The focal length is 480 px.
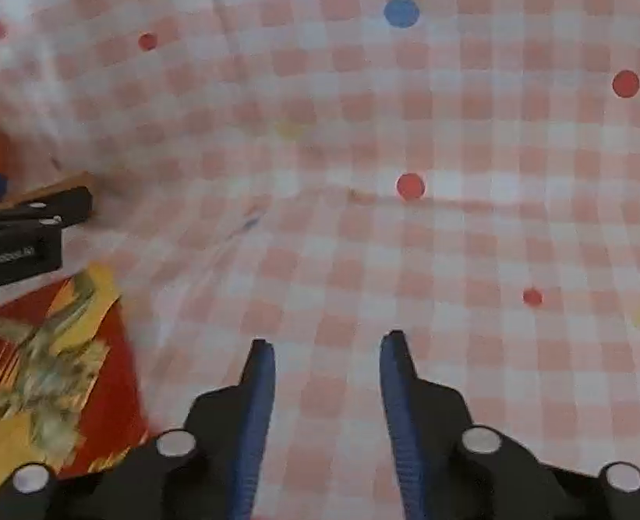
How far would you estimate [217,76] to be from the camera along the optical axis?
23.0 centimetres

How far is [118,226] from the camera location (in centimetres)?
26.4

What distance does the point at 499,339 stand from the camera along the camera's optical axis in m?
0.185

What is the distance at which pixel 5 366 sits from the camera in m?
0.180

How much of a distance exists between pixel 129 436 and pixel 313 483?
0.068 m

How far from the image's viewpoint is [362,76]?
0.219 metres

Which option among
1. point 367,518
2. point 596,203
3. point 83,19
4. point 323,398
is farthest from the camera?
point 596,203

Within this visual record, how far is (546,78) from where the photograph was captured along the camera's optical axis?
0.198 m

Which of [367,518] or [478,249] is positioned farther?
[478,249]

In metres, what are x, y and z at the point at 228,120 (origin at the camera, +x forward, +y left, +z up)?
(0.251, 0.050, 0.076)

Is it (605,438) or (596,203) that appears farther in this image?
(596,203)

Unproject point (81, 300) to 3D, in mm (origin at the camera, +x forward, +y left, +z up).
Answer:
(203, 110, -20)

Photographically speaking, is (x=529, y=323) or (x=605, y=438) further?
(x=529, y=323)

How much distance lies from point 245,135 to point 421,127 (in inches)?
3.79

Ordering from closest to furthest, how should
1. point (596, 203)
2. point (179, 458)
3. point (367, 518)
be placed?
point (179, 458), point (367, 518), point (596, 203)

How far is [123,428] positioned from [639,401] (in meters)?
0.199

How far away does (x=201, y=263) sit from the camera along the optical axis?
227mm

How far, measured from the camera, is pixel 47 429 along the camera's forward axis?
158 millimetres

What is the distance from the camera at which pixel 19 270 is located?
155 mm

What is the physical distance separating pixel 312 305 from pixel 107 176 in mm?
173

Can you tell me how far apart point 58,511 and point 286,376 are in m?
0.118

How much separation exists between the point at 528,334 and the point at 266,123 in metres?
0.168

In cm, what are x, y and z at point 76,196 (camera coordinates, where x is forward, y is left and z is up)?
(21.8, 12.2, 3.1)
